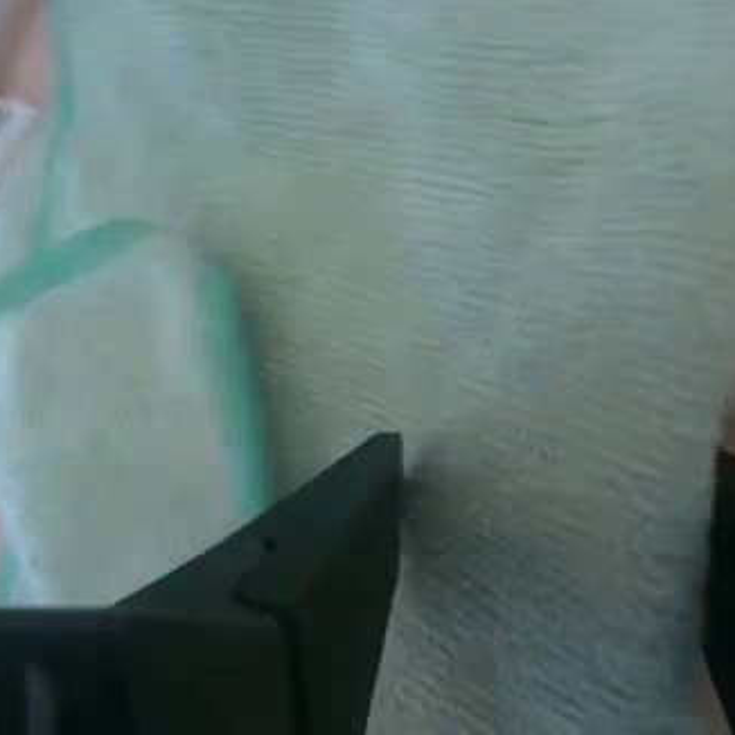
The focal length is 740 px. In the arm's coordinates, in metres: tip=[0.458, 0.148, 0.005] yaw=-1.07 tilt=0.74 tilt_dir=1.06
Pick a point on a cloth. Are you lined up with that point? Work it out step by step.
Cloth: pixel (555, 158)
Going straight down, the gripper lands at: (531, 456)
Error right in the picture ≈ 0.006 m
Error up in the picture ≈ 0.046 m
Picture right, in the arm's axes = (cos(yaw), sin(yaw)) = (cos(-1.07), sin(-1.07)) = (0.480, -0.877)
Picture up, in the arm's axes = (-sin(yaw), cos(yaw)) = (0.877, 0.480)
Move = error right × picture right + error up × picture up = 0.006 × (0.480, -0.877) + 0.046 × (0.877, 0.480) = (0.043, 0.017) m
Target = tip + move = (0.458, 0.148) + (0.043, 0.017) = (0.501, 0.165) m
Distance to move = √(0.043² + 0.017²) = 0.046 m
Lined up (within 0.02 m)? 0.046 ≥ 0.02, so no
